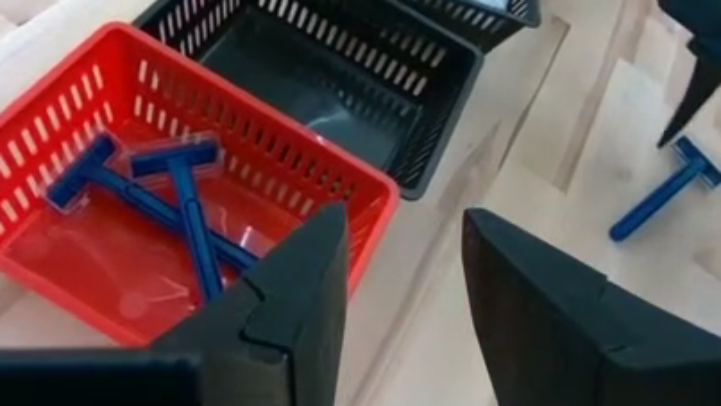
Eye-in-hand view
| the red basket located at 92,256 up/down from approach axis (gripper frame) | down by 8.6 centimeters |
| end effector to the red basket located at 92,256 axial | 12.6 centimeters |
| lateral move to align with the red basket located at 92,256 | left by 12.8 centimeters |
